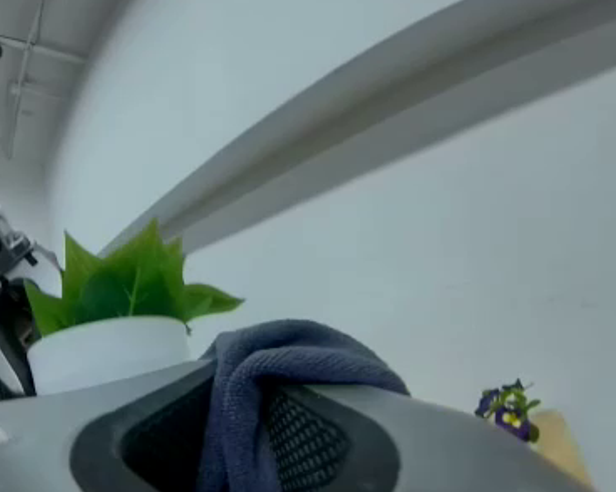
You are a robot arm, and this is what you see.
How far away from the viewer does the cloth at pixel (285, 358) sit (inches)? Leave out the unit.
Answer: 3.4
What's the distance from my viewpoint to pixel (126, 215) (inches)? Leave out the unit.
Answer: 30.5
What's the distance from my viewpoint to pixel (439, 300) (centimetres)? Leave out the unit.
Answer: 50.4
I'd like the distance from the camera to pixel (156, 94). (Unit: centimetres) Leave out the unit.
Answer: 66.6
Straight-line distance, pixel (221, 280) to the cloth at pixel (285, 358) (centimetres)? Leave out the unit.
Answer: 74.2
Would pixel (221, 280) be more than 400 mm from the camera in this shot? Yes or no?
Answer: Yes
